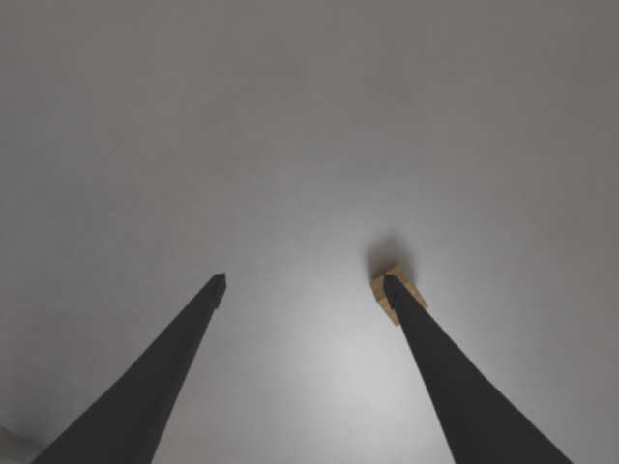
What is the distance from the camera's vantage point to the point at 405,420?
0.40 metres

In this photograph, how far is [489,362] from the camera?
0.37m

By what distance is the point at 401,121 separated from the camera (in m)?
0.28

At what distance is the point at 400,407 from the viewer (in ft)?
1.28

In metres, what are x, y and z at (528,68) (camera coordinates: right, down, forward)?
(0.173, -0.130, 0.268)

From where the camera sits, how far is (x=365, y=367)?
37.0 cm

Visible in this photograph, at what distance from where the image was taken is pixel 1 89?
0.26 meters

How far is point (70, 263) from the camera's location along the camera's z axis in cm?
31.7

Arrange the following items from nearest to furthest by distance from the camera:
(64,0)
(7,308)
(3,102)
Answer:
(64,0)
(3,102)
(7,308)

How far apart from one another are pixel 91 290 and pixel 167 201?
0.404 ft

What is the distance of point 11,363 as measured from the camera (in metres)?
0.36

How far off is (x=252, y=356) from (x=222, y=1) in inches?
12.63

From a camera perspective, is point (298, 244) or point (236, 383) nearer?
point (298, 244)

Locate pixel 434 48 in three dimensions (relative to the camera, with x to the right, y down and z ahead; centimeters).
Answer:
(9.7, -14.1, 26.2)

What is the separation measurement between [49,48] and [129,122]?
72mm

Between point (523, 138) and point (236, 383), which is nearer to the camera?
point (523, 138)

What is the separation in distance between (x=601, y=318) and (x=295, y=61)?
1.303 ft
